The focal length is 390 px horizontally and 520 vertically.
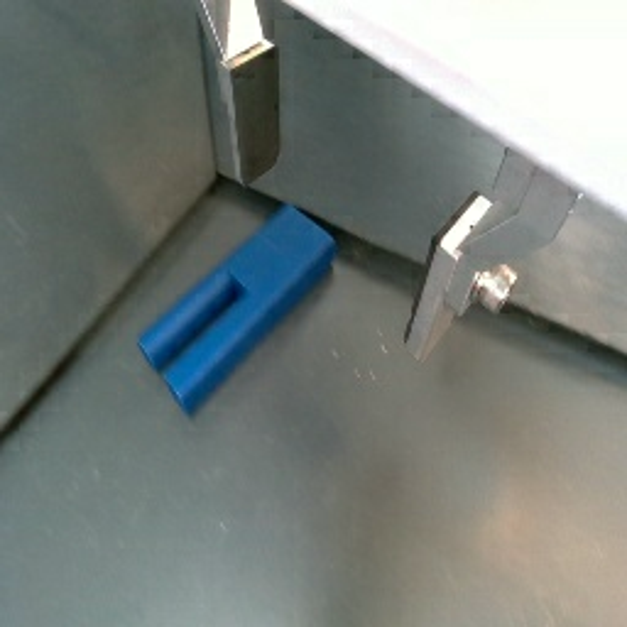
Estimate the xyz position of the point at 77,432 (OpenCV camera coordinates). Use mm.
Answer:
(-103, 39, 171)

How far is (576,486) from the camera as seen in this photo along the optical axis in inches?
6.10

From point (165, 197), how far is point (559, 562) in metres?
0.228

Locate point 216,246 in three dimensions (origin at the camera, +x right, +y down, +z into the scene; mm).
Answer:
(-53, -31, 227)

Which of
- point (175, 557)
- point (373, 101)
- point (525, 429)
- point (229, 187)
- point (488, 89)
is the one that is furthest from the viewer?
point (229, 187)

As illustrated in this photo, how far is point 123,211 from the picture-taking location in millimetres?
205

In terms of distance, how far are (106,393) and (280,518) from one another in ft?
0.311

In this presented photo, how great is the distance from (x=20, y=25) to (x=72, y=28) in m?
0.022

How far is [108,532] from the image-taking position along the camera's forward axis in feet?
0.490

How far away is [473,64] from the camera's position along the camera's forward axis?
6.8 centimetres

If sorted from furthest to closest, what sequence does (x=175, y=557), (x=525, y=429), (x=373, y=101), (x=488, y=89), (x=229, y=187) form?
(x=229, y=187) > (x=373, y=101) > (x=525, y=429) > (x=175, y=557) > (x=488, y=89)

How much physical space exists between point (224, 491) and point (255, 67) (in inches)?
4.72

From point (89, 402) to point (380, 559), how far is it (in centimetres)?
13.9

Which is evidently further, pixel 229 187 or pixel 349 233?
pixel 229 187

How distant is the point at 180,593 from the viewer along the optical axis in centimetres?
13.9

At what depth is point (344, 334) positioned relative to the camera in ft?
0.638

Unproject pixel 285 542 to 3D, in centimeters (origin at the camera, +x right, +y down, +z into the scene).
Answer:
(-0.8, 6.5, 14.7)

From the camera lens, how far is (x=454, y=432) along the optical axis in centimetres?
16.8

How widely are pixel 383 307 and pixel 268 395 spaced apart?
70 millimetres

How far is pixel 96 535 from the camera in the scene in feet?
0.489

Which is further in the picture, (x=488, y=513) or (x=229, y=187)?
(x=229, y=187)

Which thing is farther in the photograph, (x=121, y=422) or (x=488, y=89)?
(x=121, y=422)

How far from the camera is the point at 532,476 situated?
0.516ft
